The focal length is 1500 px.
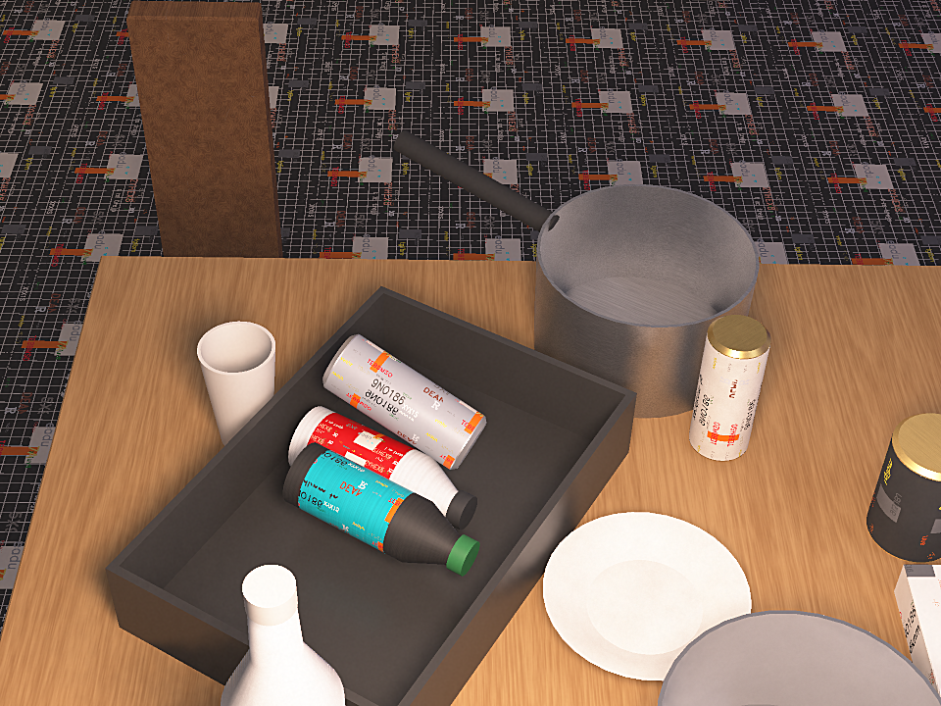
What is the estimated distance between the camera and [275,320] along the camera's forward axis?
1.440m

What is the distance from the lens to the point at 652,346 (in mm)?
1291

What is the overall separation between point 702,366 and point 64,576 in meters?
0.556

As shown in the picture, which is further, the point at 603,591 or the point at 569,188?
the point at 569,188

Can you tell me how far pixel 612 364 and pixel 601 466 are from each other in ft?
0.336

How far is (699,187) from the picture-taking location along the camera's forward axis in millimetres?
2924

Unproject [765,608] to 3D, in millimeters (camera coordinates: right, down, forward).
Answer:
(238, 206, 1206)

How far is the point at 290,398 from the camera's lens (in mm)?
1276

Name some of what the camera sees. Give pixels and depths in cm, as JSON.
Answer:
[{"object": "plate", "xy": [640, 590], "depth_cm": 121.1}, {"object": "pot", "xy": [624, 277], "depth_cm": 149.0}]

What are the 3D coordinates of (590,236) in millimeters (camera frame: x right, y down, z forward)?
(116, -112, 1444)

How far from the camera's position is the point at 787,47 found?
10.814 feet

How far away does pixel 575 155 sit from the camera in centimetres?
299.2

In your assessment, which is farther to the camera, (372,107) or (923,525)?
(372,107)

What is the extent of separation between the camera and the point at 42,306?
2637 mm

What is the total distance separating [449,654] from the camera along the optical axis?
3.556 feet

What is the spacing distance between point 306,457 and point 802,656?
0.413m

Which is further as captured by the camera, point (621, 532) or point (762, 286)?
point (762, 286)

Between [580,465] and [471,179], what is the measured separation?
0.325 meters
